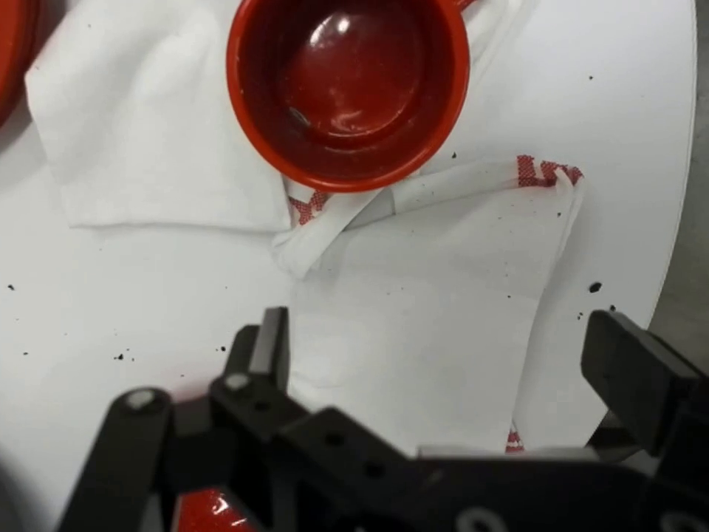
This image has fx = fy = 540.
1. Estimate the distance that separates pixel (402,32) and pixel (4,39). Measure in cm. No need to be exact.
21 cm.
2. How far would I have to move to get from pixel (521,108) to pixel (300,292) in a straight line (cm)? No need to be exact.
17 cm.
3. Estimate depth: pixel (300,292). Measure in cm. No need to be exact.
35 cm.
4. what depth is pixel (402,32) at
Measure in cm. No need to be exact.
27 cm.
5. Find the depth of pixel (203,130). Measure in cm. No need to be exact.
30 cm.
